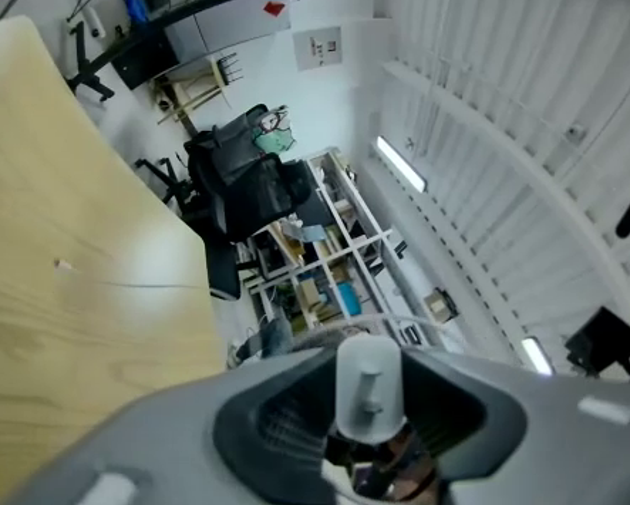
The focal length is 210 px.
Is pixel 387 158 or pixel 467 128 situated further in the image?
pixel 387 158

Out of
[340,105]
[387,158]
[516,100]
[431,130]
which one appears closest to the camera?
[516,100]

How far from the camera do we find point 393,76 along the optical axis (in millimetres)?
2342

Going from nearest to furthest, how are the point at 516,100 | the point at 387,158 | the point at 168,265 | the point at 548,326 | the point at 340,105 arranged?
the point at 168,265
the point at 516,100
the point at 548,326
the point at 340,105
the point at 387,158

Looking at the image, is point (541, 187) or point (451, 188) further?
point (451, 188)

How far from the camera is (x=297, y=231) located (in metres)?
2.28

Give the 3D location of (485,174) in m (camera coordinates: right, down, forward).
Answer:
(1.755, -0.831, 1.713)

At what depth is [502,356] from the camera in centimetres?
200.9

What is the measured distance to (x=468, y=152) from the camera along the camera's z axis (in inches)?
71.61

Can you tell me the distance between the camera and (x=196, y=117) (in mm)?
2243

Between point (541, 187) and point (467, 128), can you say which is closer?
point (541, 187)

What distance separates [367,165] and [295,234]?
2.53 meters

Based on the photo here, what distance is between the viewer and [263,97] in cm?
233.3

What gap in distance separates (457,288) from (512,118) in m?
2.24

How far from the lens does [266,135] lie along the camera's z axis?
1.59 meters

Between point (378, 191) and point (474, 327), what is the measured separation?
2.70m

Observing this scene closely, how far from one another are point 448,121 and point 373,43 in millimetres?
1469

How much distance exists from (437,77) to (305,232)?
7.501 feet

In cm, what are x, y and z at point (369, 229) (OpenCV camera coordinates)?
(79.5, -33.9, 308.9)

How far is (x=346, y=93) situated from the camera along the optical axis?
2.58 meters

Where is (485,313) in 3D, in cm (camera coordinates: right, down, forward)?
(227.2, 88.0, 228.9)

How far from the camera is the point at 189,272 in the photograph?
18.02 inches

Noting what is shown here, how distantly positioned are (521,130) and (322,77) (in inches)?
93.61
